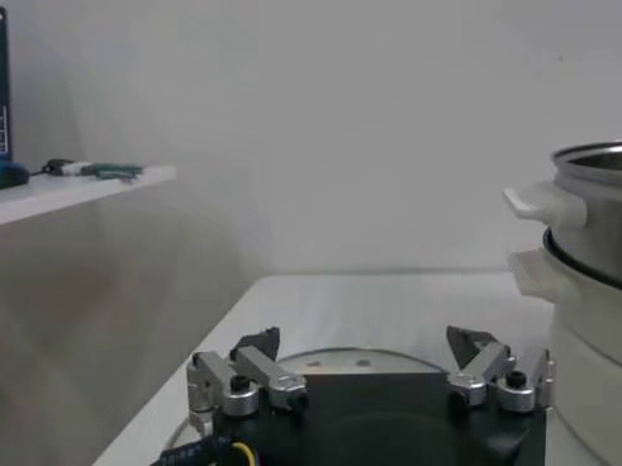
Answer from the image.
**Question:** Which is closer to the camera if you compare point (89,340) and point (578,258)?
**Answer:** That's point (578,258).

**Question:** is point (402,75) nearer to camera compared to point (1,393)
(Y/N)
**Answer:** Y.

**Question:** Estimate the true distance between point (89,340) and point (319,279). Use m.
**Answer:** My estimate is 0.540 metres.

